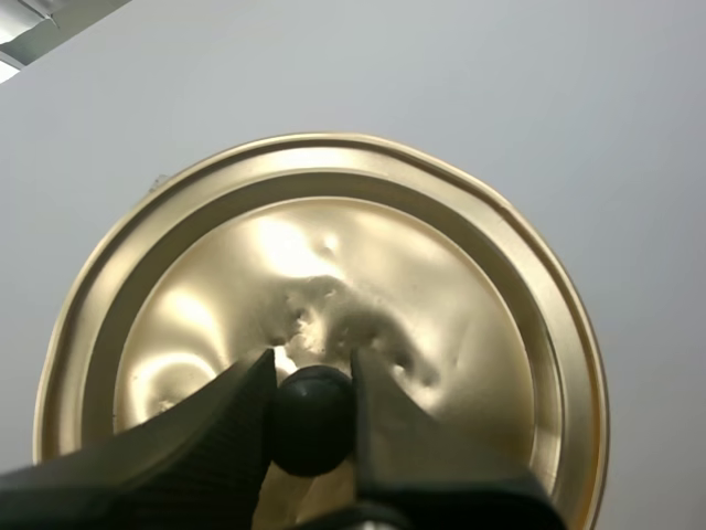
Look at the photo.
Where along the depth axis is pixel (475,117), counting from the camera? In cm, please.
Pixel (475,117) sits about 30.2 cm away.

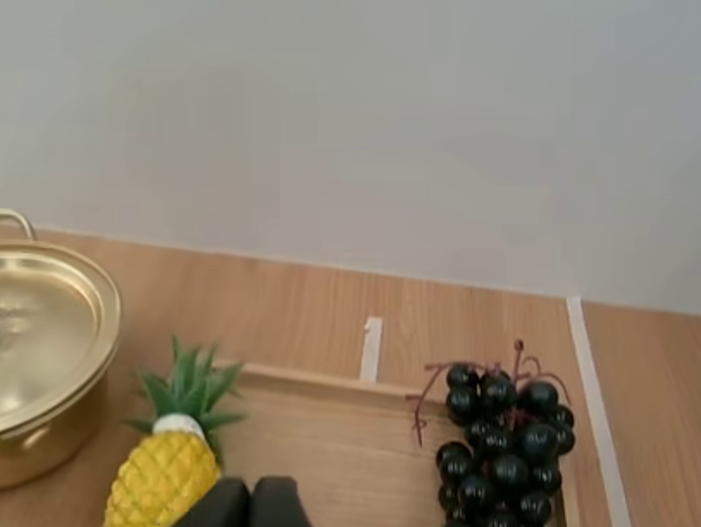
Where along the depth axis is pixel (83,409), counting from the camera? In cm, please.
Pixel (83,409) sits about 38.0 cm away.

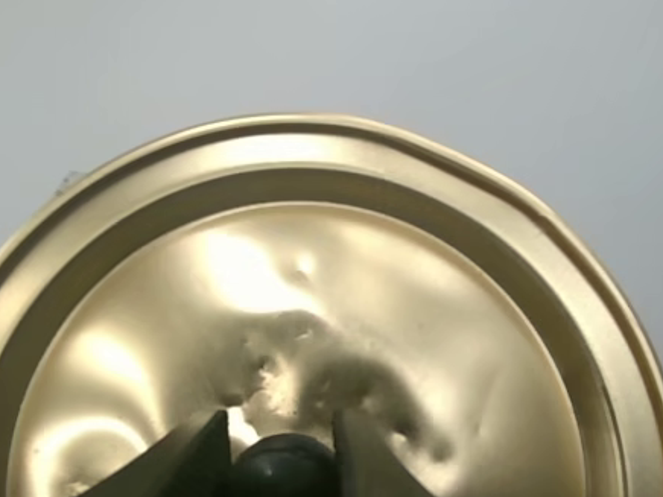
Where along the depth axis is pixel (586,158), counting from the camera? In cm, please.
Pixel (586,158) sits about 29.3 cm away.

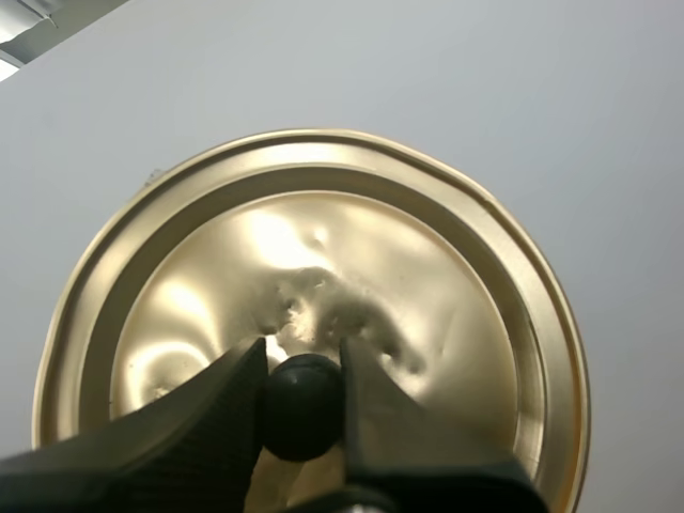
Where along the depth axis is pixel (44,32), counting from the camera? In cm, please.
Pixel (44,32) sits about 39.2 cm away.

